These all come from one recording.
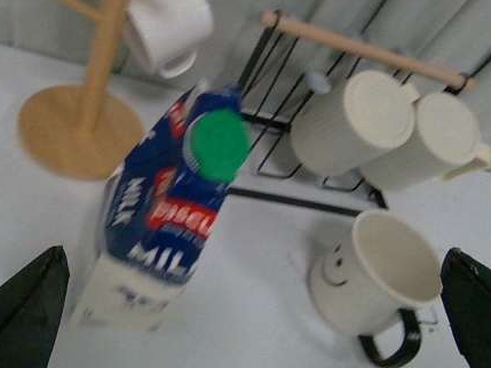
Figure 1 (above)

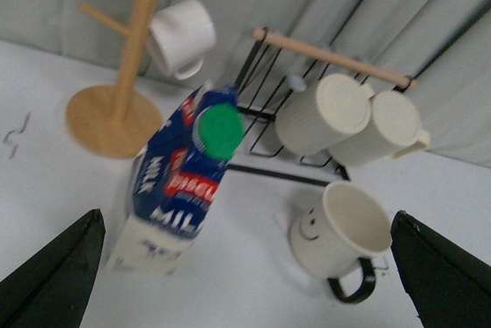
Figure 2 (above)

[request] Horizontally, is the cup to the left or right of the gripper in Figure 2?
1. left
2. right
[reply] 2.
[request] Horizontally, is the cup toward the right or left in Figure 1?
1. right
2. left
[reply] 1.
